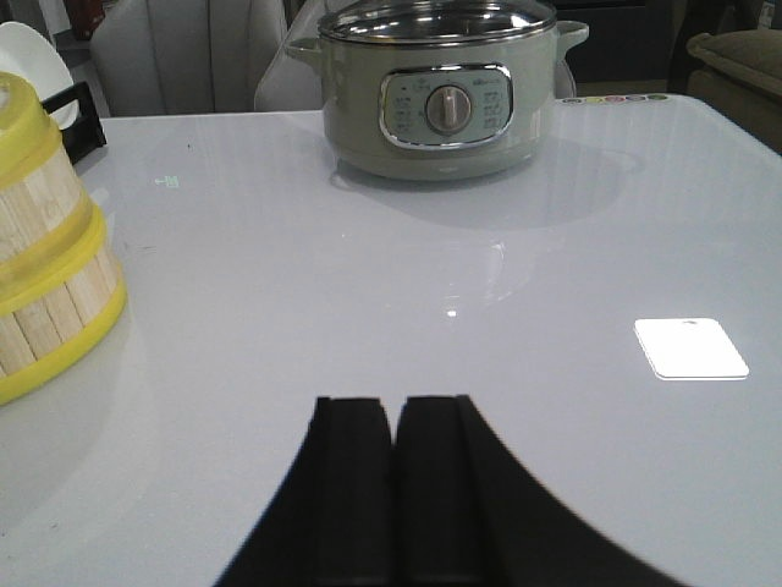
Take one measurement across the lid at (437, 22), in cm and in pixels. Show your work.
Physical span ≈ 23.2 cm
Edge pixels: (319, 25), (555, 20)
Span in pixels = √((555 - 319)² + (25 - 20)²) = 236 px
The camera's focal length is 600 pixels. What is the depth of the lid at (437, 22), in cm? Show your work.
Depth = focal length × physical span / span in pixels = 600 × 23.2 / 236 = 59.0 cm
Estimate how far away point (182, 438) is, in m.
0.334
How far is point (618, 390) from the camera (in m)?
0.348
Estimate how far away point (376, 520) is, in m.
0.082
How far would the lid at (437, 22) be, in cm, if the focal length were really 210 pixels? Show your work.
Depth = focal length × physical span / span in pixels = 210 × 23.2 / 236 = 20.6 cm
